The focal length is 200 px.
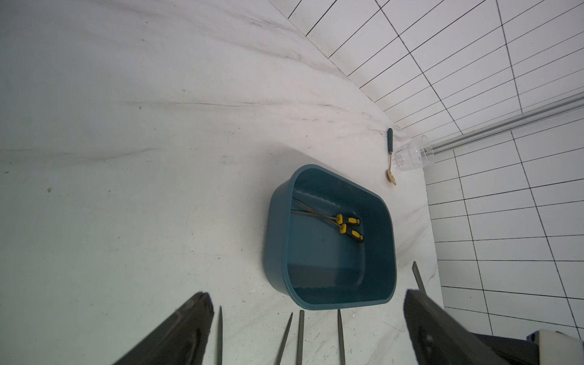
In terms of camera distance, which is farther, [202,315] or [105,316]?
[105,316]

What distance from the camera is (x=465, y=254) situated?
0.683 metres

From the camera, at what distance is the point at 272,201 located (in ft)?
0.914

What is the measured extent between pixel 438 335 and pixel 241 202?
23.3cm

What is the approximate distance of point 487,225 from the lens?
0.660 meters

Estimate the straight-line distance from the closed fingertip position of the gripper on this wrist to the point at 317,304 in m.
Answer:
0.158

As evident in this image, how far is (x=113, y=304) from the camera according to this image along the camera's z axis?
0.171m

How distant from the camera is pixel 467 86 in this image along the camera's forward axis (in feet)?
1.905

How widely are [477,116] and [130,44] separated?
897mm

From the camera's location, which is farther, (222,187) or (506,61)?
(506,61)

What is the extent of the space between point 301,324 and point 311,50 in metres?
0.507

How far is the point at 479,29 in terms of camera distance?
44.9 cm

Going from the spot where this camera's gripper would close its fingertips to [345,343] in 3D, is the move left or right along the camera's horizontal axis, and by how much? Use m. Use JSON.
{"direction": "right", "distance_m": 0.073}

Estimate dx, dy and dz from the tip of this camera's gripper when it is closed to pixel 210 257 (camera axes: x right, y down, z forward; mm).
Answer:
(-101, 28, 134)

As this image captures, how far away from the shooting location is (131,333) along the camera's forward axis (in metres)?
0.174

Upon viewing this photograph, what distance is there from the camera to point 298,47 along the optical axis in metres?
0.438

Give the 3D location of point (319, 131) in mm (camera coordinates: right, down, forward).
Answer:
(40, -99, 422)

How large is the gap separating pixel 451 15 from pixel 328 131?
33.9 centimetres

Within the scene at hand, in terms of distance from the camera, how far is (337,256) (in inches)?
14.33

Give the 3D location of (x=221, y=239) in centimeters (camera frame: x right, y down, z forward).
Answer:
(-9.3, 6.3, 24.2)

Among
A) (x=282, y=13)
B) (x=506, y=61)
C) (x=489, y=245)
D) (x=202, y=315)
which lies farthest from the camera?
(x=489, y=245)

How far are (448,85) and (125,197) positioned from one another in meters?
0.752

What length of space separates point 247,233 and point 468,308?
30.61 inches

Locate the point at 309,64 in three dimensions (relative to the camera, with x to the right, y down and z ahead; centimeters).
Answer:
(2.0, -24.6, 45.3)

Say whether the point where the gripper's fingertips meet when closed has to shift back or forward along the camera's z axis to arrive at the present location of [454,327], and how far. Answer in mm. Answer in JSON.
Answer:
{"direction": "back", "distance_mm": 20}

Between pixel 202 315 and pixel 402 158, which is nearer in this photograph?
pixel 202 315

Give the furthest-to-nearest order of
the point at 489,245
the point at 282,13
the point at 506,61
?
the point at 489,245
the point at 506,61
the point at 282,13
